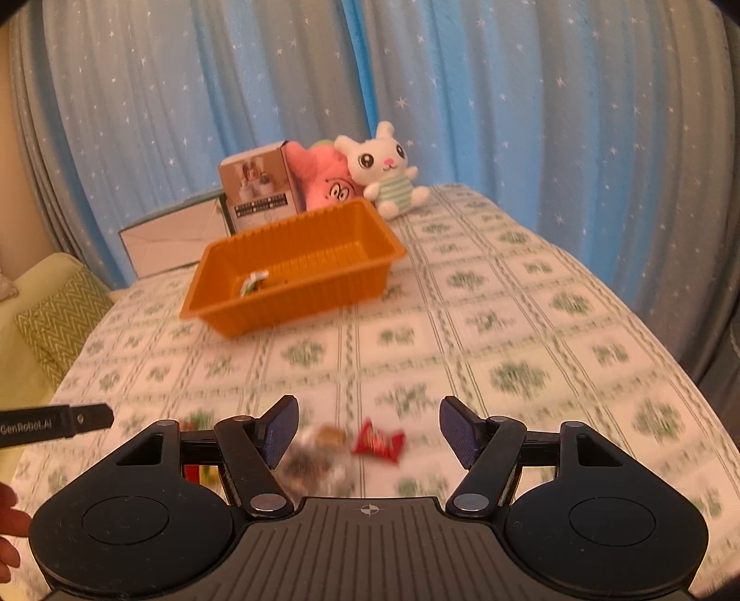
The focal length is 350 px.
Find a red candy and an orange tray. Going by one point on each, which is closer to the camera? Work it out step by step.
Red candy: pixel (376, 443), depth ≈ 24.2 cm
Orange tray: pixel (324, 259), depth ≈ 53.3 cm
Compare the depths: 24.2 < 53.3
Answer: red candy
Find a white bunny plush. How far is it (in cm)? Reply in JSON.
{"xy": [379, 161], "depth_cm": 58.1}
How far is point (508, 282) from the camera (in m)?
0.40
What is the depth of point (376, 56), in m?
0.62
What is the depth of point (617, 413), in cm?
22.2
